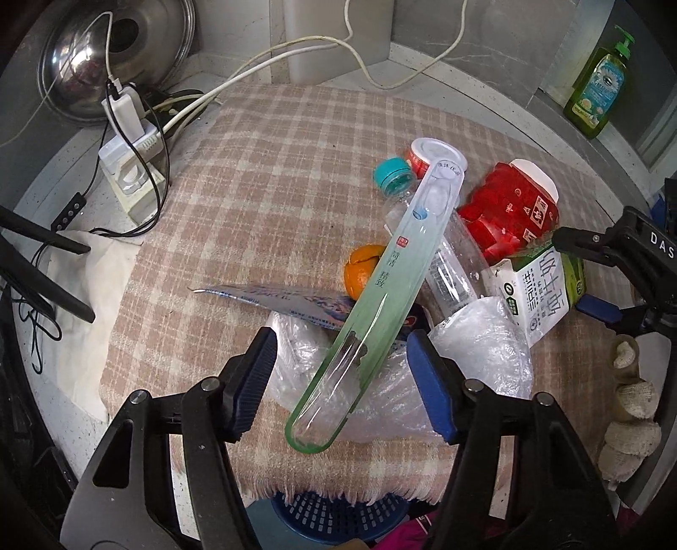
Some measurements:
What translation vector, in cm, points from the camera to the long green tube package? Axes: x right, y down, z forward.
(1.2, 4.4, 13.7)
